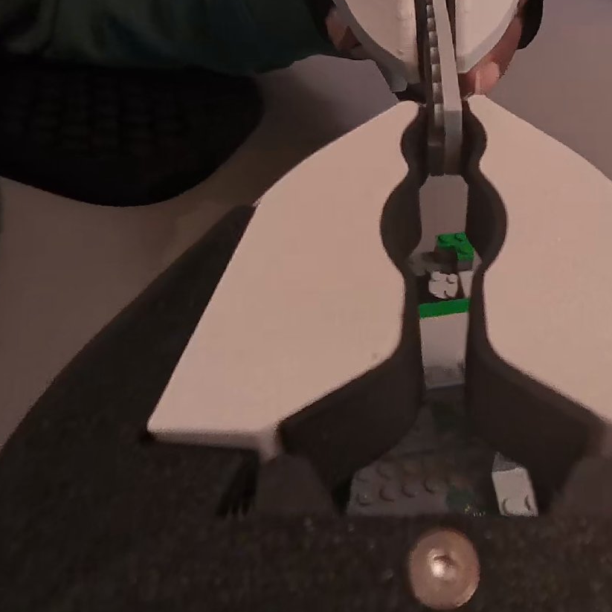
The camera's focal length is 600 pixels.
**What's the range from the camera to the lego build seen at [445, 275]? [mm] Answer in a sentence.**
From the viewpoint of this photo, the lego build seen at [445, 275] is 293 mm away.

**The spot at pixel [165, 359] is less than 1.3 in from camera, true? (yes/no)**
No.

